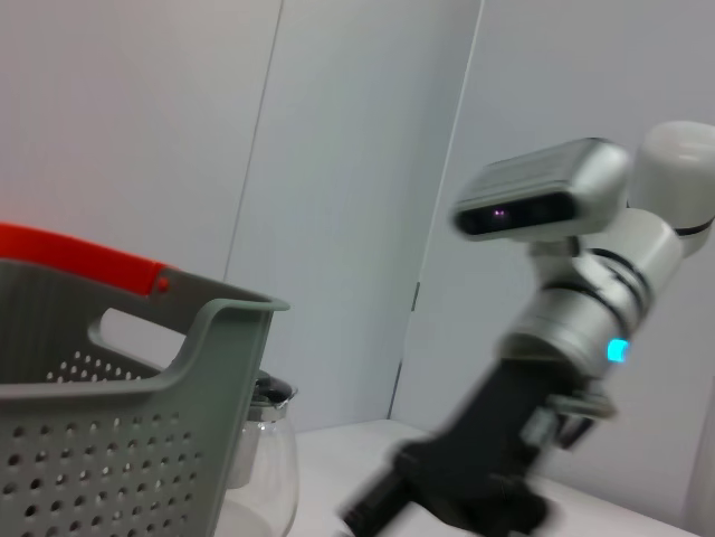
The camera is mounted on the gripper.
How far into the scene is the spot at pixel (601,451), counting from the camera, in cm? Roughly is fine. 87
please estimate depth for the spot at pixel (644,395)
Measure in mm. 852
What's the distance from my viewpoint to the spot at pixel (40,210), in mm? 501
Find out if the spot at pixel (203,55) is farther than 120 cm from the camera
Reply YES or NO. NO
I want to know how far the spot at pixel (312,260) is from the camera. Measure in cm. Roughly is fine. 79
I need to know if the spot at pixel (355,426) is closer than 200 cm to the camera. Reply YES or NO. YES
